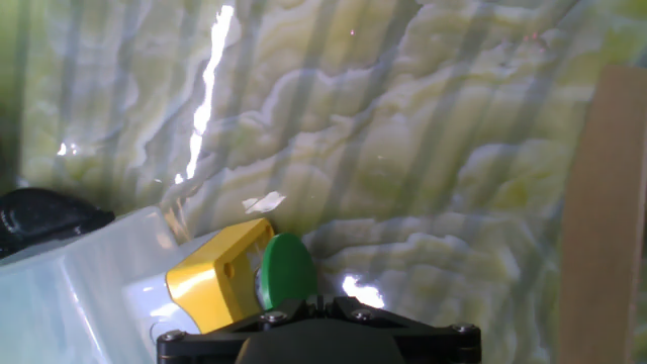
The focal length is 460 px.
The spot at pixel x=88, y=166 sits 329 mm from the camera.
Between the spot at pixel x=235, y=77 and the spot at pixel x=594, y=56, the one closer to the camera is the spot at pixel x=594, y=56.
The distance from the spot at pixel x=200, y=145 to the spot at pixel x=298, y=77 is 82 mm.
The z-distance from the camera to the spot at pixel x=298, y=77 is 268 mm.
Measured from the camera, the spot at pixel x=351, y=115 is 265 mm away.
